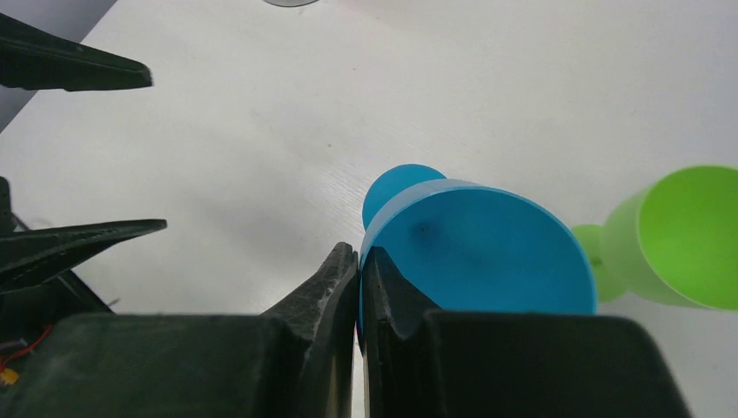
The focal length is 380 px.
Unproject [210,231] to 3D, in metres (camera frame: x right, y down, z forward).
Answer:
(-0.180, 0.028, 0.433)

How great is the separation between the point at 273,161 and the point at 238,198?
59mm

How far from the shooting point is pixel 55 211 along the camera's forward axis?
0.473m

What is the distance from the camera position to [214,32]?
1.638ft

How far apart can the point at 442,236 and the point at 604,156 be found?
0.298m

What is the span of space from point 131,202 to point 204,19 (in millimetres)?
263

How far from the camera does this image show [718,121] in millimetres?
376

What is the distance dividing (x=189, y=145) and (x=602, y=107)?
478 mm

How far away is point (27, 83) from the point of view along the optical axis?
185mm

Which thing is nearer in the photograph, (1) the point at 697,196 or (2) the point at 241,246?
(1) the point at 697,196

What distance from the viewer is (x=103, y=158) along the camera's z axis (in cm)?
48.0

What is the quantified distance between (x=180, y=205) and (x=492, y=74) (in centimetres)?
39.5

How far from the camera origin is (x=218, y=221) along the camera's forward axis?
0.434m

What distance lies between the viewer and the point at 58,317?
42.9 centimetres

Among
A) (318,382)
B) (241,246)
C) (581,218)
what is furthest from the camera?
(241,246)

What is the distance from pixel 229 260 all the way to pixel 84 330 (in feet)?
1.352

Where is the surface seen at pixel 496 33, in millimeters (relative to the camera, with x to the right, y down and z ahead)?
(153, -203, 436)

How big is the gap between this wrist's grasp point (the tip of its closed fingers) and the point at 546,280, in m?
0.078

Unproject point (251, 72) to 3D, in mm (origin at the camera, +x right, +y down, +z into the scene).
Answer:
(-146, -171, 475)

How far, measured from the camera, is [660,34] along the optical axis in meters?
0.407

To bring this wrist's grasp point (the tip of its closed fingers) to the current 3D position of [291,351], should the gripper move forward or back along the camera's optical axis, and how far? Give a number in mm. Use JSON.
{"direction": "back", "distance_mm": 107}

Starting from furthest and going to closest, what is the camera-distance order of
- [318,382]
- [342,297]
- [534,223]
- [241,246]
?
[241,246] → [534,223] → [342,297] → [318,382]

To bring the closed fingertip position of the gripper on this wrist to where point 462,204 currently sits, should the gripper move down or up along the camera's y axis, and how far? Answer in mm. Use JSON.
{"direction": "up", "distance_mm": 20}

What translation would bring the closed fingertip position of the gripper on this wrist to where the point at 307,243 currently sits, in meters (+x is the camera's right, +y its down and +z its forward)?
(-0.062, 0.021, 0.262)

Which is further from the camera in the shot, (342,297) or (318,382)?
(342,297)

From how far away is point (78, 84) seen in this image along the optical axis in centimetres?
19.3

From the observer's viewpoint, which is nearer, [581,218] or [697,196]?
[697,196]
